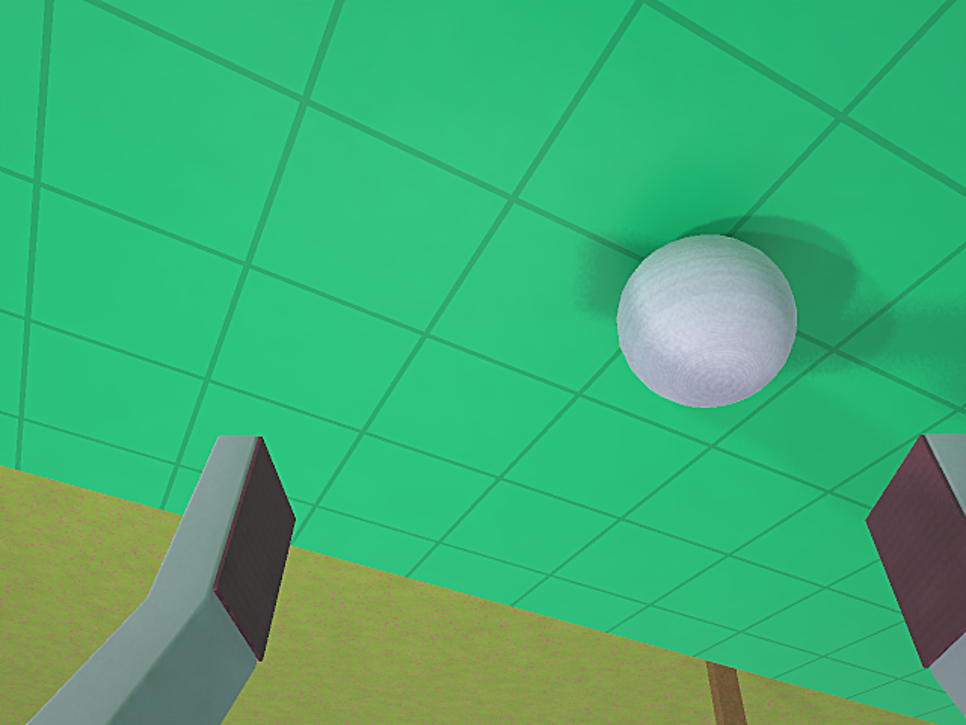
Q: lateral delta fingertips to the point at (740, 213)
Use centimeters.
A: 4.3 centimeters to the right
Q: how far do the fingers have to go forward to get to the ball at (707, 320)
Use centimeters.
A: approx. 4.2 centimeters
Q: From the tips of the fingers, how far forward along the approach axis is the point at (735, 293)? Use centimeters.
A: approx. 4.6 centimeters
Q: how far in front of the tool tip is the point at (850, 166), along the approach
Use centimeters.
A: approx. 7.5 centimeters
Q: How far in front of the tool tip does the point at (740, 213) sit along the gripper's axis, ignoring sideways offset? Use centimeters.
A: approx. 7.6 centimeters
